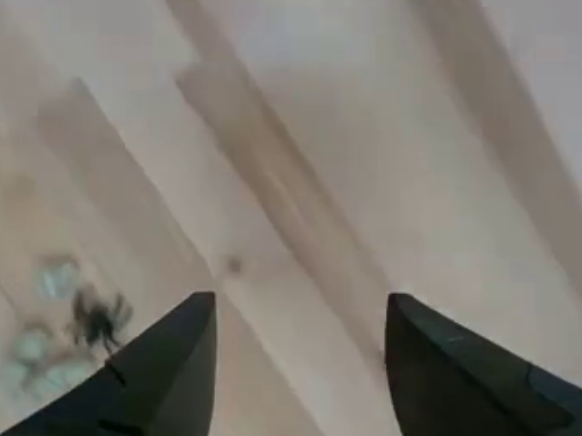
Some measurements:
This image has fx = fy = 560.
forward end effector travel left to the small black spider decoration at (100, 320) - 11.3cm
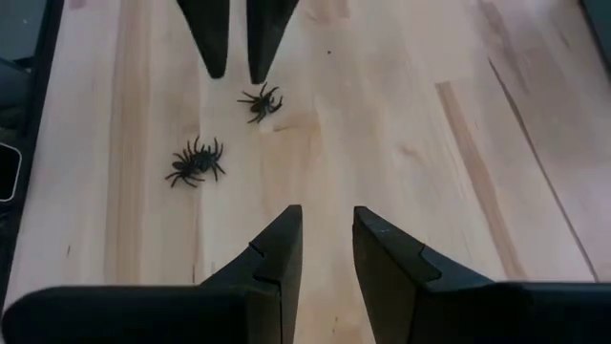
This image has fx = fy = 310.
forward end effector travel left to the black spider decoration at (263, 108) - 14.1cm
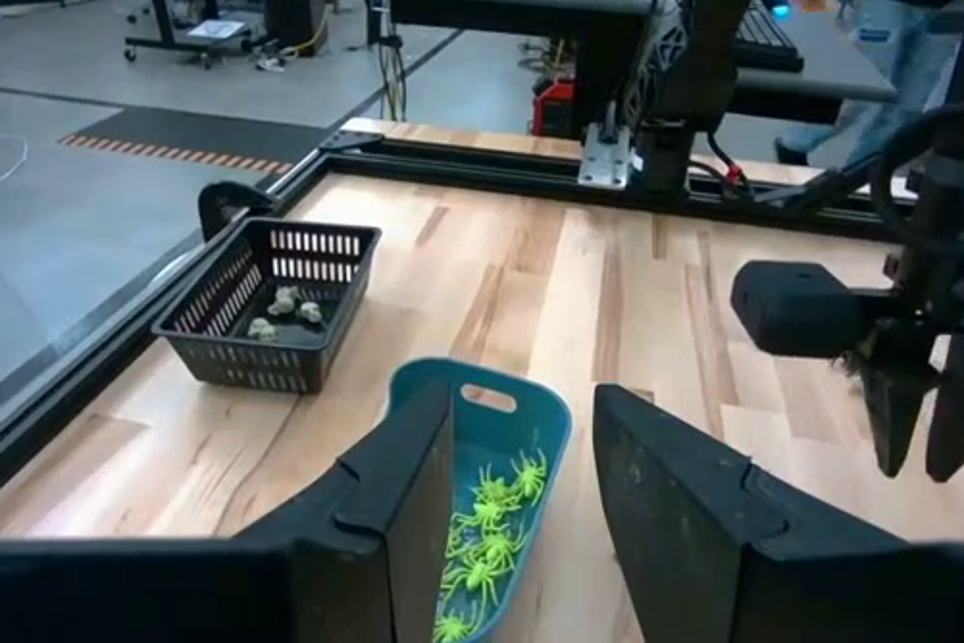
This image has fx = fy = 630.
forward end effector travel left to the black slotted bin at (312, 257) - 39.2cm
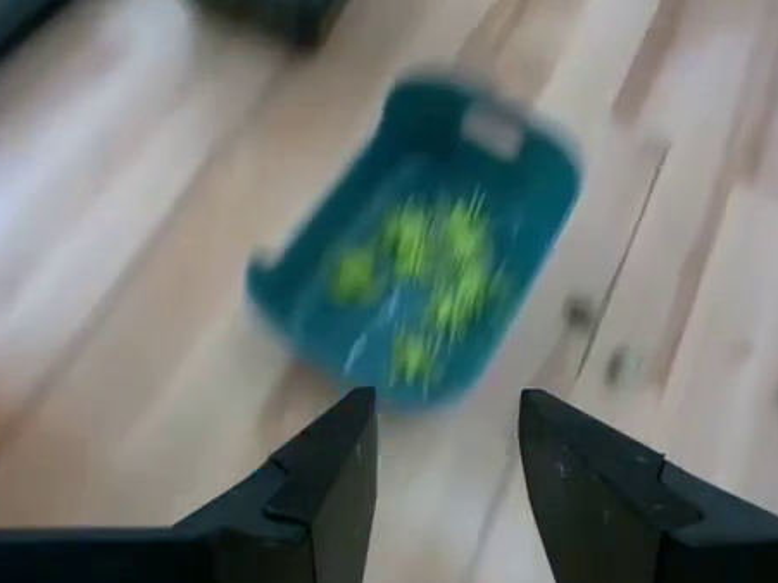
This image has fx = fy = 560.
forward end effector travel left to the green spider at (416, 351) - 15.5cm
